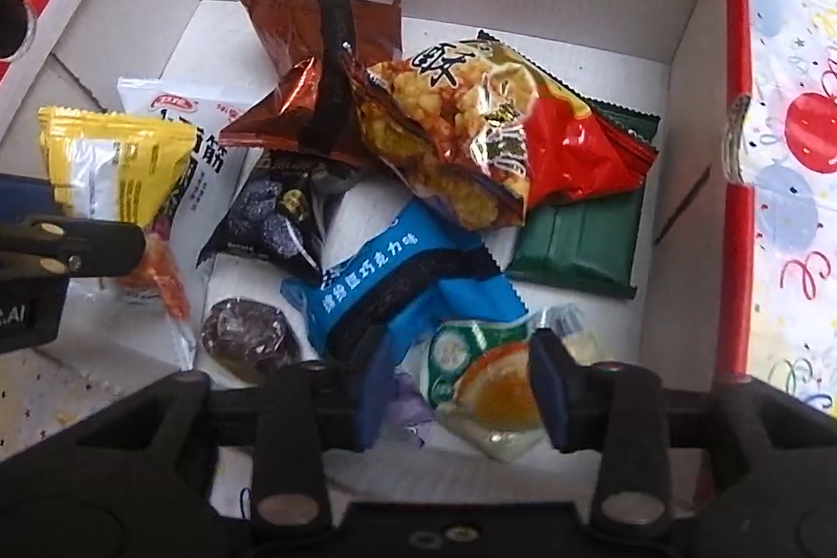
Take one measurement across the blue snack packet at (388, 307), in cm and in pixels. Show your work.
True size ≈ 7.6 cm
Edges: (318, 351), (485, 247)
Size in the image = √((485 - 318)² + (351 - 247)²) = 197 px
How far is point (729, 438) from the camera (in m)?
0.073
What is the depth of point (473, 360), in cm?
19.9
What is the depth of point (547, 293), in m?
0.241
